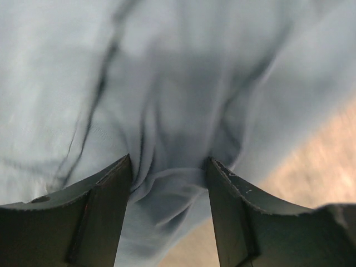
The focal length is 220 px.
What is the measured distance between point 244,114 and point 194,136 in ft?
0.121

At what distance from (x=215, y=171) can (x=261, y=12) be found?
0.336 feet

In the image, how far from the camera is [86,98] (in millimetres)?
132

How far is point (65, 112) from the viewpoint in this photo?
0.132m

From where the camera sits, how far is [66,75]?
0.128 m

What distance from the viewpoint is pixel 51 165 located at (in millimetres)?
136

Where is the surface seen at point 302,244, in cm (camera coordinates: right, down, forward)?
(2.5, 2.2, 4.2)

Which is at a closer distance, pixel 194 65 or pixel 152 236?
pixel 194 65

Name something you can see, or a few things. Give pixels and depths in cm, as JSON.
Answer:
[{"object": "shirt", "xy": [167, 83], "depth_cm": 13.9}]

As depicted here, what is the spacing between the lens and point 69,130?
134 mm

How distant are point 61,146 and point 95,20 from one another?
0.078m

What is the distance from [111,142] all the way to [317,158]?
0.517ft

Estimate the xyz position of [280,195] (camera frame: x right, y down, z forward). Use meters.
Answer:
(0.084, 0.049, 0.176)

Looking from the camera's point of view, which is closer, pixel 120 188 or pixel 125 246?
pixel 120 188

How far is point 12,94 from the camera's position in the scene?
123 mm

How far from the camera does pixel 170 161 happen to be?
155 mm

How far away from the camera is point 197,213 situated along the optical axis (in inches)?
6.64

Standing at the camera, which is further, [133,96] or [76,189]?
[133,96]
